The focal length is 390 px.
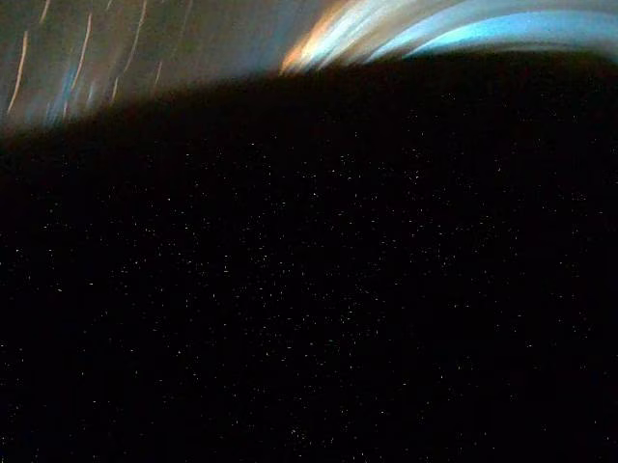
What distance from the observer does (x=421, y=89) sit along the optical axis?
7.9 centimetres

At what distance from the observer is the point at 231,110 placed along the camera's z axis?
0.314 feet

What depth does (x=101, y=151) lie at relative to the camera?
0.304 ft

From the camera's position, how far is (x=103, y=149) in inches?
3.72
